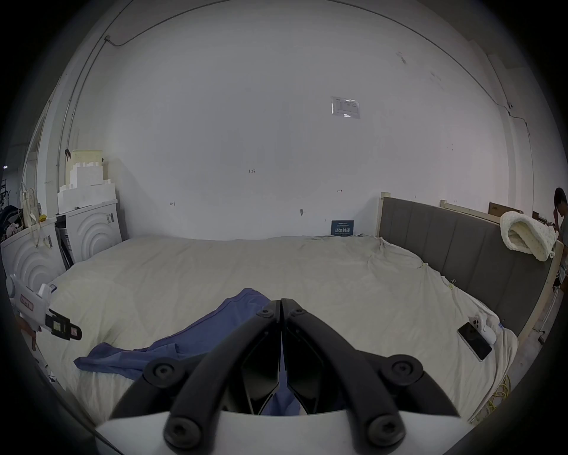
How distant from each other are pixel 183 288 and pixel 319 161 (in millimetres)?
1074

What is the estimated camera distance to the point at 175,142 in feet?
3.261

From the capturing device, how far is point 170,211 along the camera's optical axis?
1.125 meters

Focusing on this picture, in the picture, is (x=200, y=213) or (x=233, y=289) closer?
(x=233, y=289)

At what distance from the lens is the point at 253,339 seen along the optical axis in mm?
64

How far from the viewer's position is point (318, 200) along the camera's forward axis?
3.772 feet

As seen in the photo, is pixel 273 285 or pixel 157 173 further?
pixel 157 173

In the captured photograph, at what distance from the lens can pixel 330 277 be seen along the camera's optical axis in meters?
0.641

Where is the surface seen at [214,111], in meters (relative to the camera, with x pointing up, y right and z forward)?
(0.836, -0.505, 0.955)

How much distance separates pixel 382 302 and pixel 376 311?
5.4cm

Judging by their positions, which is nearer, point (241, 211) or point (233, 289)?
point (233, 289)

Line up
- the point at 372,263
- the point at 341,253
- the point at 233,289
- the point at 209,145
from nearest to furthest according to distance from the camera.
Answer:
the point at 233,289, the point at 372,263, the point at 341,253, the point at 209,145

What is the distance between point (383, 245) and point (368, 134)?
814mm

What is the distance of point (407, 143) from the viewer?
1036mm

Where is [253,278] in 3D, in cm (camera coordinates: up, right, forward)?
(-20.1, -12.3, 64.8)

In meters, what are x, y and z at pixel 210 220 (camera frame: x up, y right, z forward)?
(0.054, -0.537, 1.154)

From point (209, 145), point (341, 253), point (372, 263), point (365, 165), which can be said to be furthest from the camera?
point (365, 165)

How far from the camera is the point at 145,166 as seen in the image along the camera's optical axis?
1019 millimetres

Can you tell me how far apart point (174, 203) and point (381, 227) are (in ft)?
5.054

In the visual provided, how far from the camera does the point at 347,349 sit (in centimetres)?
5.4

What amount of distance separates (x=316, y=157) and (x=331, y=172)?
0.486 ft

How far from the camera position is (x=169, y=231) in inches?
45.79

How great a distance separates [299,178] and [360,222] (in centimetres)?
56.3
